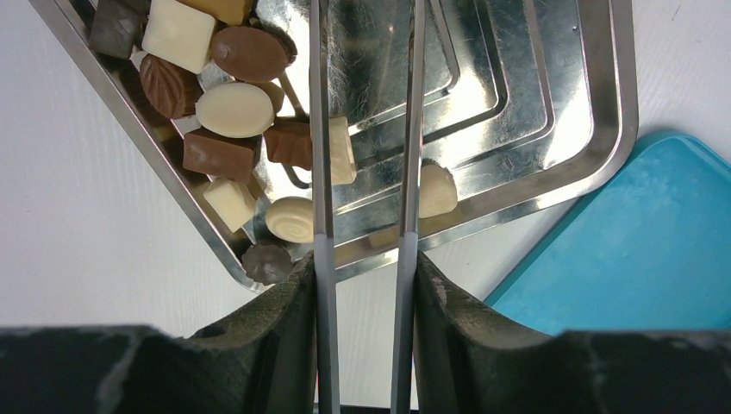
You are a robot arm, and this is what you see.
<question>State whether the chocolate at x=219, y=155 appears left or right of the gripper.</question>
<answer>To line up with the chocolate at x=219, y=155, the gripper must shift left.</answer>
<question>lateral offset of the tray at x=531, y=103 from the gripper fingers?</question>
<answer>The side-to-side move that centers the gripper on the tray at x=531, y=103 is 0.092 m right.</answer>
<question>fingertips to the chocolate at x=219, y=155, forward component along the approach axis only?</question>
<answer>The fingertips would draw level with the chocolate at x=219, y=155 after a forward move of 0.066 m.</answer>
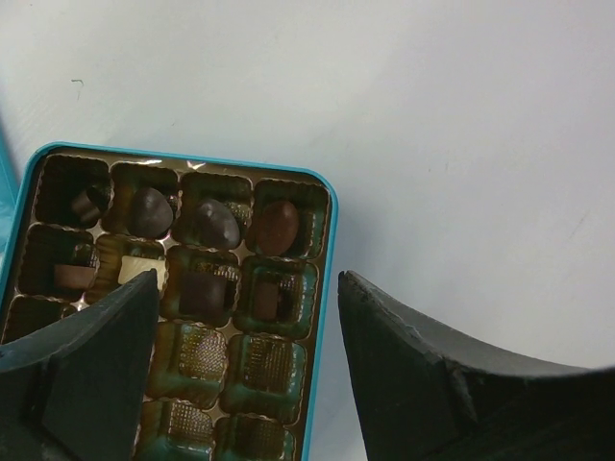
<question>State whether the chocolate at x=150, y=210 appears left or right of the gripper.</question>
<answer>To line up with the chocolate at x=150, y=210, the gripper must shift left.</answer>
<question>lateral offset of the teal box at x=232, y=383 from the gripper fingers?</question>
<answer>The side-to-side move that centers the gripper on the teal box at x=232, y=383 is 0.010 m left.</answer>
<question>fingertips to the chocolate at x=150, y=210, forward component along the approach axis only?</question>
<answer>The fingertips would draw level with the chocolate at x=150, y=210 after a forward move of 0.088 m.</answer>
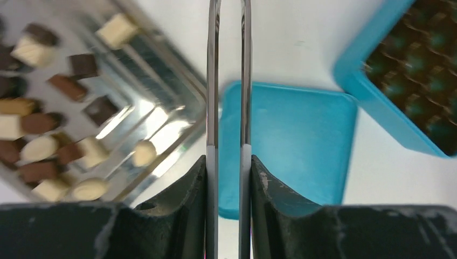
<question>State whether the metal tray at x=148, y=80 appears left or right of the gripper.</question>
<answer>To line up with the metal tray at x=148, y=80, the gripper must shift left.</answer>
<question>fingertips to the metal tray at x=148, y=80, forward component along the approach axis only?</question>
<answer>The fingertips would draw level with the metal tray at x=148, y=80 after a forward move of 0.151 m.</answer>
